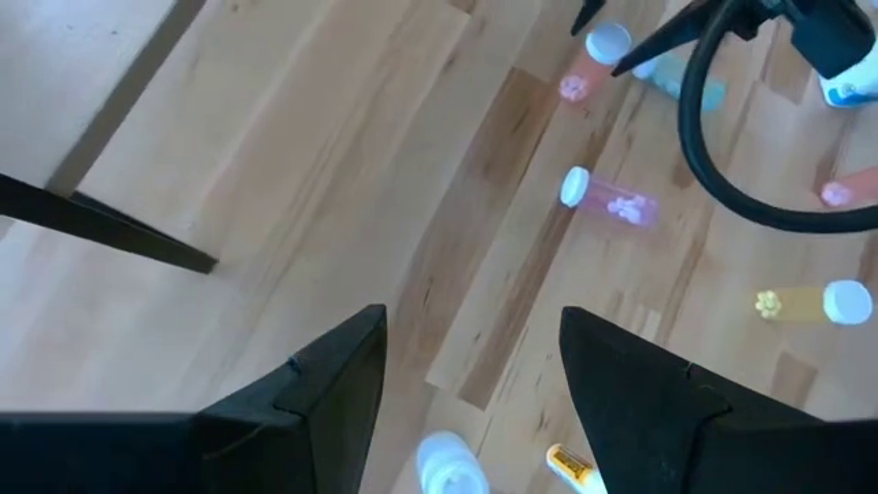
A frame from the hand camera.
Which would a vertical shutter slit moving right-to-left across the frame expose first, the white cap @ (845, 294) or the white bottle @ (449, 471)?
the white cap
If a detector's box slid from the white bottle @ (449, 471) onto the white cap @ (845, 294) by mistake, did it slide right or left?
right
